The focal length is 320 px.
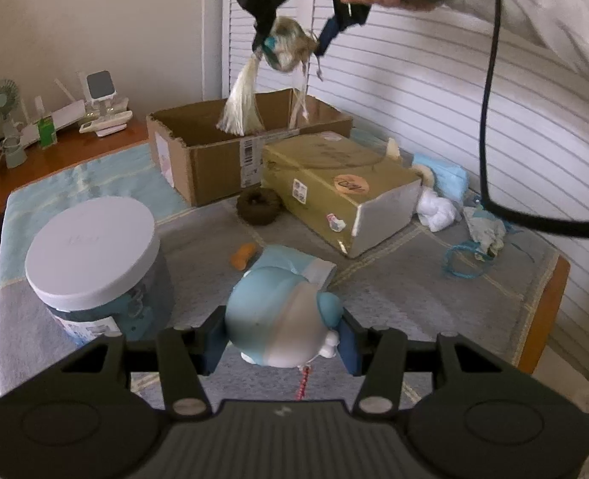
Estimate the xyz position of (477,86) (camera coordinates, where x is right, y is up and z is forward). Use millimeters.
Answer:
(256, 211, 348)

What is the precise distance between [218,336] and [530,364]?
0.813ft

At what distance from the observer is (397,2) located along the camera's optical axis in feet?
0.590

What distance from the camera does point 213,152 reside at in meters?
0.289

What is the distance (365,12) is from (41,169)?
644 mm

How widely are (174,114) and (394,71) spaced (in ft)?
1.142

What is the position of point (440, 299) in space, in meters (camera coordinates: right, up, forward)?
(0.124, -0.050, 0.245)

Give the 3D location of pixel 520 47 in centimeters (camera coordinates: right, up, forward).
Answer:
(29.3, 24.4, 27.0)

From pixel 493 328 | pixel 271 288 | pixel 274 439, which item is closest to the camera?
pixel 274 439

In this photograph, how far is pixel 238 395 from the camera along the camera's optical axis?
177mm

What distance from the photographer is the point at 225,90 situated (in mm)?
965

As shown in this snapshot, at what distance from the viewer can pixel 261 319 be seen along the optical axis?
124mm

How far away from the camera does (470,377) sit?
65 mm

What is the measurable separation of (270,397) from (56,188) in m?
0.383

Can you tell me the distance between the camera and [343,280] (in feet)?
0.842

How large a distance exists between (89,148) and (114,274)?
0.566 meters

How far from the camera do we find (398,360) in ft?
0.261

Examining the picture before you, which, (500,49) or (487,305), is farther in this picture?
(500,49)

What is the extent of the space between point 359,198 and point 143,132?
23.21 inches

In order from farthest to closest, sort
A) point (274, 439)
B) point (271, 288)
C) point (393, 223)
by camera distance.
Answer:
point (393, 223)
point (271, 288)
point (274, 439)

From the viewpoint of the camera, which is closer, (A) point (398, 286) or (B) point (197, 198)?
(A) point (398, 286)

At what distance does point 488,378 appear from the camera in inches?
2.46
